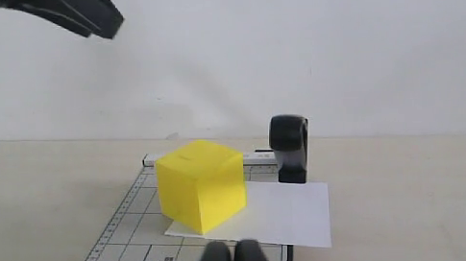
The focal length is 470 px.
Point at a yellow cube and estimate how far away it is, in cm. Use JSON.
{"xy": [200, 177], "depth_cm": 41.0}
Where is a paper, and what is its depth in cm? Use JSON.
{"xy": [283, 213], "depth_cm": 45.0}
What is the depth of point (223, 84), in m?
0.678
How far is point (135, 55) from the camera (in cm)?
67.5
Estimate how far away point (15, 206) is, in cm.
57.8
